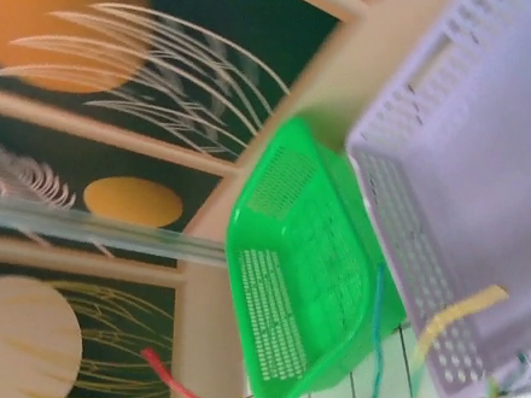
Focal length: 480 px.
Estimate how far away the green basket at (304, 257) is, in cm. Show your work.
True span: about 37.1 cm
Edges: (281, 129), (328, 386)
Span in pixels = sqrt((328 - 281)^2 + (386 - 129)^2) = 261 px
Distance from the camera = focal length * true span / span in pixels = 480 * 37.1 / 261 = 68.2 cm
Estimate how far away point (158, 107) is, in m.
0.680
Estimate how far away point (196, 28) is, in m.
0.572
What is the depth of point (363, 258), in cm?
48.4
